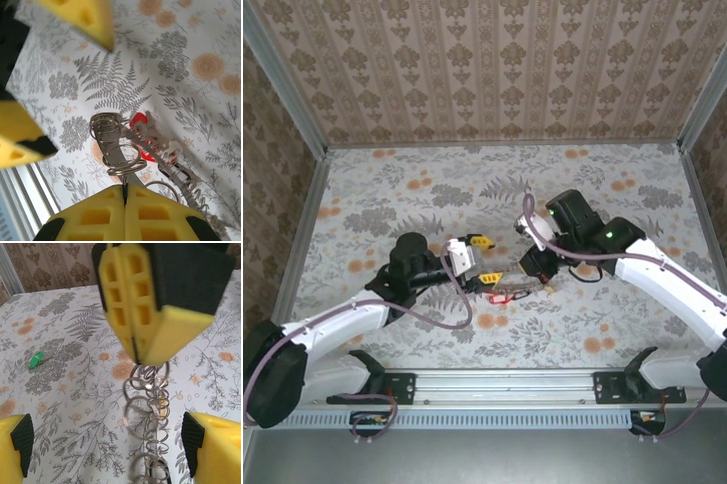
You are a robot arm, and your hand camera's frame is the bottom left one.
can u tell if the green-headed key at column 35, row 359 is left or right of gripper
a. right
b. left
b. left
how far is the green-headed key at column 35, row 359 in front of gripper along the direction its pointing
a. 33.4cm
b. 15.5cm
a. 33.4cm
